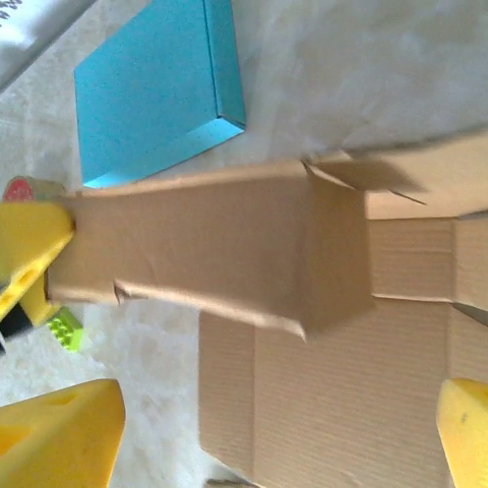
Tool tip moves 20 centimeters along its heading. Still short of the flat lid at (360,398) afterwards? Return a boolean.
false
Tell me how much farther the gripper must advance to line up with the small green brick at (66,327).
0.301 meters
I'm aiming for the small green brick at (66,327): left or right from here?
left
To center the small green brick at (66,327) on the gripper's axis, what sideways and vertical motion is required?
left: 0.241 meters and down: 0.206 meters
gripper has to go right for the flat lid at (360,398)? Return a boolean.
true
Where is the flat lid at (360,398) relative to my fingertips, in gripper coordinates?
right: 0.052 meters, down: 0.126 meters and forward: 0.120 meters
